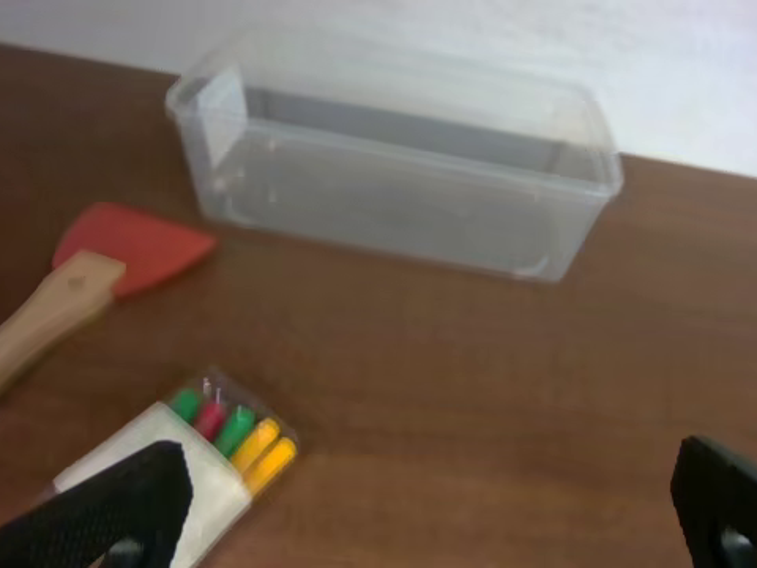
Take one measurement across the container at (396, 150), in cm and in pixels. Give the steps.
Physical size ≈ 29.9 cm
Edges: (168, 108), (618, 191)
Apparent size = √((618 - 168)² + (191 - 108)²) = 458 px
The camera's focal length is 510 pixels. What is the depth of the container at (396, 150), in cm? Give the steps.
Distance = focal length × physical size / apparent size = 510 × 29.9 / 458 = 33.3 cm
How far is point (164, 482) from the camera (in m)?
0.087
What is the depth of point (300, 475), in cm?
27.0
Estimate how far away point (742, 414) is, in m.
0.351
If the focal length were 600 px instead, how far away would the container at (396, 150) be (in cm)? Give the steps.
Distance = focal length × physical size / apparent size = 600 × 29.9 / 458 = 39.2 cm
